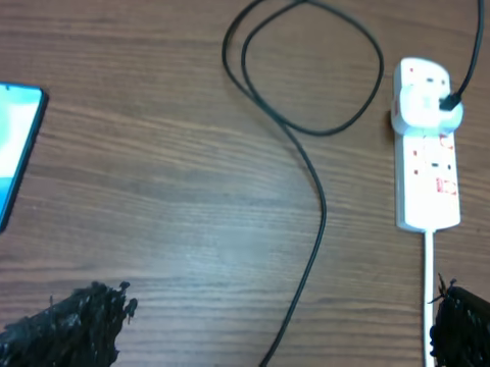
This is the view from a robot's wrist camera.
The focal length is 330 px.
[request] How far are the fingers' ends from the phone seen at column 2, row 108? In mm, please. A rough figure will do. Reply in plain English.
[reply] About 398 millimetres straight-line.
